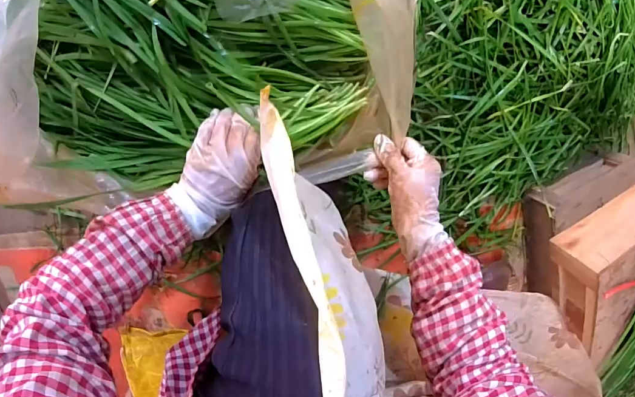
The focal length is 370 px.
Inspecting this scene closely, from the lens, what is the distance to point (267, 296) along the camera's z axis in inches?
10.03

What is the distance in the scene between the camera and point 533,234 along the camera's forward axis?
637 mm

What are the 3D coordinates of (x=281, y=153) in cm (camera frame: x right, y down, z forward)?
(-2.4, -3.1, 25.1)

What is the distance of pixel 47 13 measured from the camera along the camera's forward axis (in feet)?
1.037

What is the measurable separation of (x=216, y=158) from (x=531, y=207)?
0.569 m

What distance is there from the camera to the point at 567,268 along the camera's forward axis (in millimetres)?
482

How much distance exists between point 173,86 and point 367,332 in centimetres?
31.4

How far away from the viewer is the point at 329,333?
0.210 metres

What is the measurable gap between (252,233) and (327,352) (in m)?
0.140

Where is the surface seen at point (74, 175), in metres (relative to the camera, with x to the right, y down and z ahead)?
(-0.291, -0.021, 0.377)

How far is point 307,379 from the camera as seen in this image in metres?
0.203

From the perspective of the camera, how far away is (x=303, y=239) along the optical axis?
23.0 cm

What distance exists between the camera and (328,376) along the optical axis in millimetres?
200

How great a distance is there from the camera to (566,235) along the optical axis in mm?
498

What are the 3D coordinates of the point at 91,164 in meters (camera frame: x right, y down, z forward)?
(-0.272, -0.036, 0.387)

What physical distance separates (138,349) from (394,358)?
35.5cm

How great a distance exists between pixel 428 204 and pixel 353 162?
0.097 m

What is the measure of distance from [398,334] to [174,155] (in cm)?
37.1
